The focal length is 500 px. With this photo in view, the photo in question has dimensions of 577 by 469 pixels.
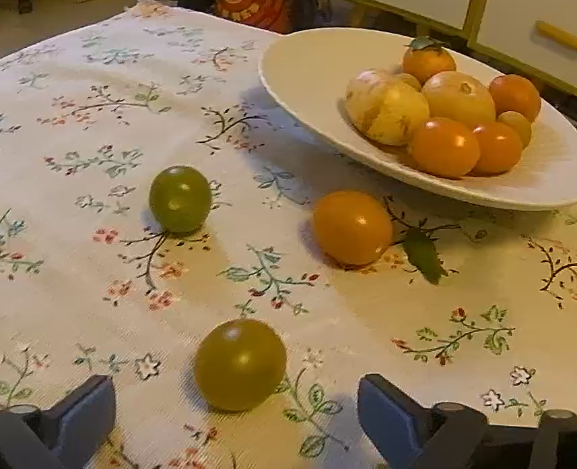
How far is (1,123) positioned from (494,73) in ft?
1.13

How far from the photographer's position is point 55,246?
199mm

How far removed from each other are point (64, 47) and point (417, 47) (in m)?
0.27

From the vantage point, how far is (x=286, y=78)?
28.1 cm

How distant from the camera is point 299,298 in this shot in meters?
0.20

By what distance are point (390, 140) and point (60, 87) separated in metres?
0.22

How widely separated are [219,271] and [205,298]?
0.055 feet

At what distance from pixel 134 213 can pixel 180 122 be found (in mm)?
88

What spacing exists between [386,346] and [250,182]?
112 mm

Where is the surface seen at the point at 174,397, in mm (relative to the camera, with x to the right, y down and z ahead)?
(-37, 54, 157)

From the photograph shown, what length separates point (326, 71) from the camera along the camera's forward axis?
0.32 meters

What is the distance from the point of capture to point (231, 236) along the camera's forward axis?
0.22 meters

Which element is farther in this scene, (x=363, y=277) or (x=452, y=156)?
(x=452, y=156)

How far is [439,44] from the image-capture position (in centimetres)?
31.2

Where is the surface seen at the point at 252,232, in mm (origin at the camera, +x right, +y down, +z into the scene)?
(-16, -1, 228)

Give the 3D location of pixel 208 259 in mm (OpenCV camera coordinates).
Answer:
(-34, 10, 209)

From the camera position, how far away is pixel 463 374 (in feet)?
0.58

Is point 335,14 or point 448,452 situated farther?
point 335,14

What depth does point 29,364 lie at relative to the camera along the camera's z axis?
6.08 inches

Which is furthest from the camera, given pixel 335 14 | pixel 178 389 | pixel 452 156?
pixel 335 14

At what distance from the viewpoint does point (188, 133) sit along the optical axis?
0.930 ft

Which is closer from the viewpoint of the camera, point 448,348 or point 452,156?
point 448,348

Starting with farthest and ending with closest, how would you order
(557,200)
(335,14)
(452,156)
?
1. (335,14)
2. (452,156)
3. (557,200)
